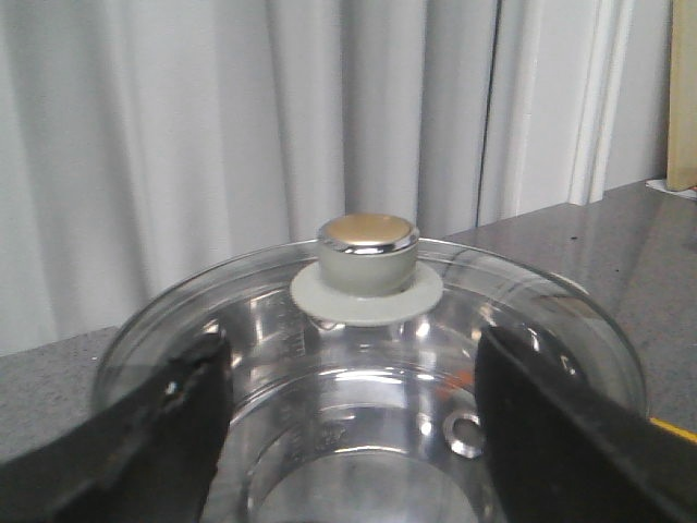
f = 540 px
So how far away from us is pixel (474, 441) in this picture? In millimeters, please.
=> 253 millimeters
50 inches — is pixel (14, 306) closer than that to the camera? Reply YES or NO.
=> YES
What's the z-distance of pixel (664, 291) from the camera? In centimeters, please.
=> 59.7 centimeters
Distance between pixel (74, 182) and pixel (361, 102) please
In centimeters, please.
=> 32.3 centimeters
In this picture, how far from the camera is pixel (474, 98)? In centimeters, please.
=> 71.7 centimeters
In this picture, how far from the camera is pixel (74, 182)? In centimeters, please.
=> 48.8 centimeters
